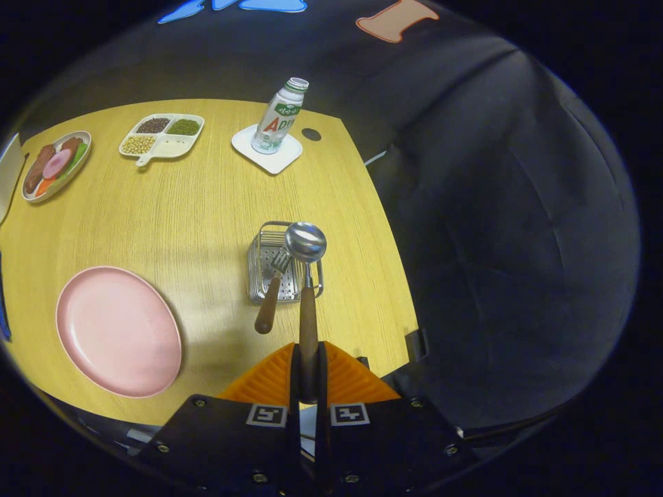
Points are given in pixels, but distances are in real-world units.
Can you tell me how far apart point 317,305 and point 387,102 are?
69.8 cm

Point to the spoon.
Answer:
[306,277]

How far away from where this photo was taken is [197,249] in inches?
11.31

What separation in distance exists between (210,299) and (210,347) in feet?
0.253

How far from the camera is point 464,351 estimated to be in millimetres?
724

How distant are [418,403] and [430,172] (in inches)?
29.75

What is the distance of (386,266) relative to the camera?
471mm

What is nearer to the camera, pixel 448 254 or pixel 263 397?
pixel 263 397

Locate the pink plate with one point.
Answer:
[118,330]

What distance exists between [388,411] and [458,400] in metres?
1.238

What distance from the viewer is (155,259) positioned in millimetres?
246

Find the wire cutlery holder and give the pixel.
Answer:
(266, 266)

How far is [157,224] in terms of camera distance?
0.864 ft

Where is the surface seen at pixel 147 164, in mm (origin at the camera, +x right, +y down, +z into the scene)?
(-325, -182, 281)

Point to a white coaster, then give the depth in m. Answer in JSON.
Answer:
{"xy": [273, 161], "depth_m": 0.420}

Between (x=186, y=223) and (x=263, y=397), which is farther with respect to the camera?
(x=186, y=223)

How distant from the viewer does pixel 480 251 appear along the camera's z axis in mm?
621

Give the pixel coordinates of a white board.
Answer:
(2,181)

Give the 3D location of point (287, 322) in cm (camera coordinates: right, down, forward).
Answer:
(-6.4, 12.6, 31.5)

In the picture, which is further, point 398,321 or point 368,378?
point 398,321

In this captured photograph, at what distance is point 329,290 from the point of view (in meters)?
0.376

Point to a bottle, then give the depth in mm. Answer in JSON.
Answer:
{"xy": [280, 116], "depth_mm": 323}

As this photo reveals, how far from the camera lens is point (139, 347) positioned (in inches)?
7.11
